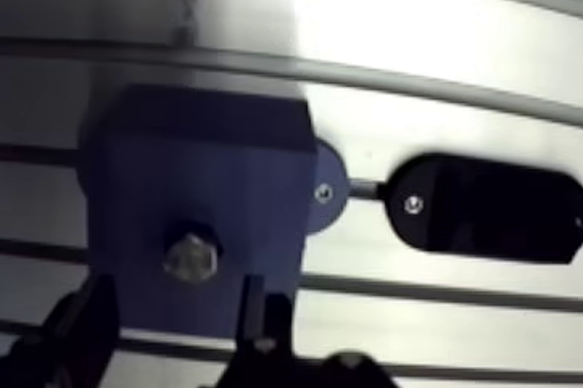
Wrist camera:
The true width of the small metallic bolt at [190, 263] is 1.7 centimeters.
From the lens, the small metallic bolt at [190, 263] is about 20.0 centimeters away.
